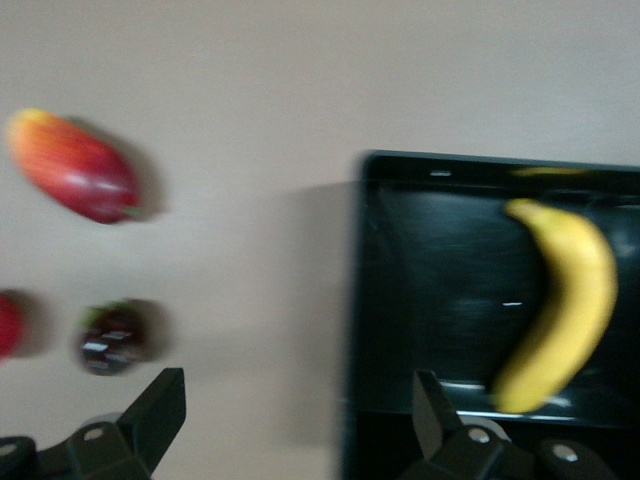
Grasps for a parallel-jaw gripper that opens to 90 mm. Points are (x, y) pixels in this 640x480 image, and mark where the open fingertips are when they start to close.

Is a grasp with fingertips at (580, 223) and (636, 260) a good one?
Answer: No

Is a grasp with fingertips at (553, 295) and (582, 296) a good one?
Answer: No

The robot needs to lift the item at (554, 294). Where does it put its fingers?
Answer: [[498, 332], [595, 340]]

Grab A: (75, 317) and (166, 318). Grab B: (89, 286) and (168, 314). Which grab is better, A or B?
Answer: A

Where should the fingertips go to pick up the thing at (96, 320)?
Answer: [[96, 296], [145, 373]]

